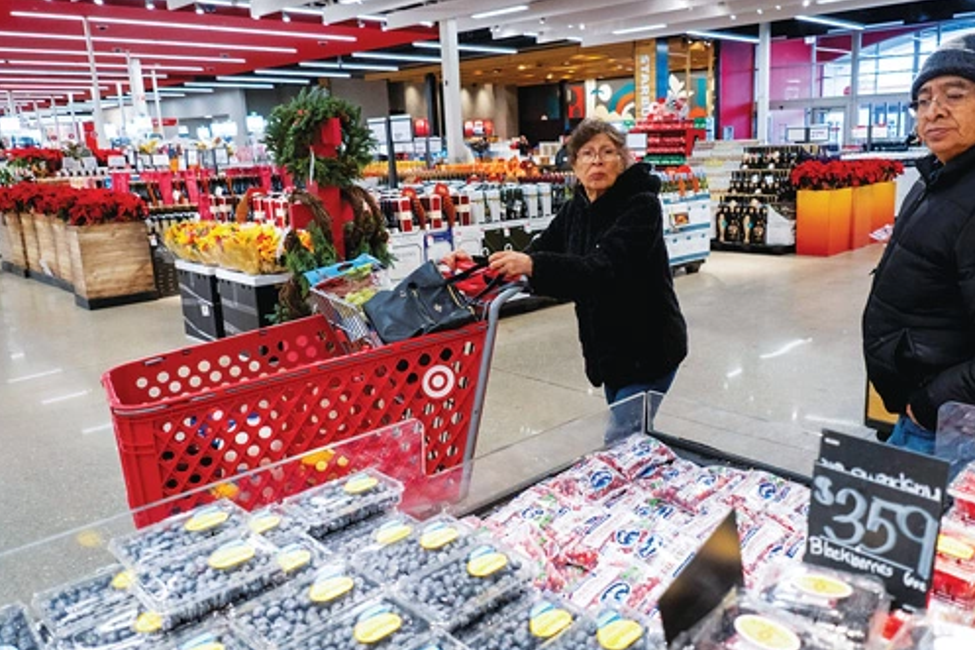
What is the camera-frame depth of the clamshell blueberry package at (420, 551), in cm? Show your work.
Edges: (364, 574), (472, 526)
Real size parallel to the image plane ~ 21.7 cm
Size in pixels = sqrt((472 - 364)**2 + (574 - 526)**2) = 118 px
Focal length ~ 750 px
Depth = focal length * real size / size in pixels = 750 * 21.7 / 118 = 137.9 cm
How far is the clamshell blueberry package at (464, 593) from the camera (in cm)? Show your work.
Edges: (416, 612), (523, 563)
Real size parallel to the image plane ~ 19.8 cm
Size in pixels = sqrt((523 - 416)**2 + (612 - 563)**2) = 118 px
Depth = focal length * real size / size in pixels = 750 * 19.8 / 118 = 125.8 cm
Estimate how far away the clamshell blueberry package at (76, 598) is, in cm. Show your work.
Edges: (39, 618), (131, 576)
Real size parallel to the image plane ~ 17.1 cm
Size in pixels = sqrt((131 - 39)**2 + (618 - 576)**2) = 101 px
Depth = focal length * real size / size in pixels = 750 * 17.1 / 101 = 127.0 cm
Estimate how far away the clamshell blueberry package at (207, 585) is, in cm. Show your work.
Edges: (142, 601), (276, 550)
Real size parallel to the image plane ~ 24.8 cm
Size in pixels = sqrt((276 - 142)**2 + (601 - 550)**2) = 143 px
Depth = focal length * real size / size in pixels = 750 * 24.8 / 143 = 130.1 cm
